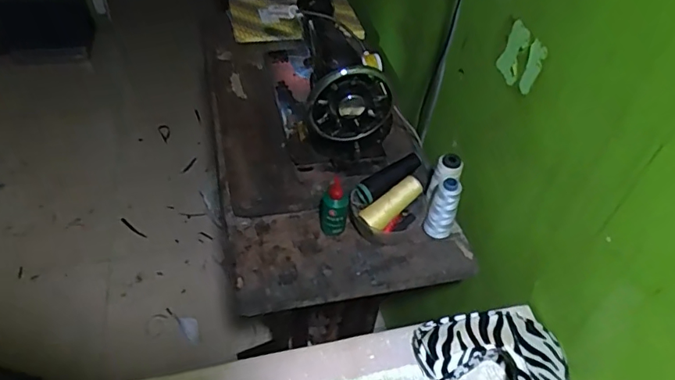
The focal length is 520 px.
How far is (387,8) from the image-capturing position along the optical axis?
125.0 centimetres

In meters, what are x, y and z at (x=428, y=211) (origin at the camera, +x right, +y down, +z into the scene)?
(0.150, 0.035, 0.853)

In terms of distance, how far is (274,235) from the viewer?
0.858 meters

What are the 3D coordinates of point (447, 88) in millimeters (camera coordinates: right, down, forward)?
(207, -190, 974)

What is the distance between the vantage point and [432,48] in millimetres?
1116

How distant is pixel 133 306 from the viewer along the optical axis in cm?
163.1

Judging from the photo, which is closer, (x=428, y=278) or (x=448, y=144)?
(x=428, y=278)

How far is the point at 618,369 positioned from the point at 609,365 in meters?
0.016

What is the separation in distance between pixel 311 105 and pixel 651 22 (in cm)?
47.5

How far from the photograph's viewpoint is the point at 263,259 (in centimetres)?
82.0

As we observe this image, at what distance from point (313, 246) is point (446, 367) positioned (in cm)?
28.5

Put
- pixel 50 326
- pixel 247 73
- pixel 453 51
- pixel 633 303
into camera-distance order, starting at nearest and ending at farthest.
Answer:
1. pixel 633 303
2. pixel 453 51
3. pixel 247 73
4. pixel 50 326

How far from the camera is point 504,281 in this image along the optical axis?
91.8 centimetres

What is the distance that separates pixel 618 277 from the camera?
1.974 ft

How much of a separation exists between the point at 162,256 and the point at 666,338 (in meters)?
1.549

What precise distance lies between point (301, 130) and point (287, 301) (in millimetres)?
367

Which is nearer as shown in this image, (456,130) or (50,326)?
(456,130)

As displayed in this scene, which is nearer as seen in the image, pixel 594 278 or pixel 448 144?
pixel 594 278

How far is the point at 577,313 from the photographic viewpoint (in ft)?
2.245

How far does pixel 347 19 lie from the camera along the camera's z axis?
4.403 ft

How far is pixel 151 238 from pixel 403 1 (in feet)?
3.915

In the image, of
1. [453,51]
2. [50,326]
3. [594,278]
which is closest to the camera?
[594,278]

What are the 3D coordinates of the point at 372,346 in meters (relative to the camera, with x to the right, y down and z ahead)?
(0.048, 0.214, 0.708)
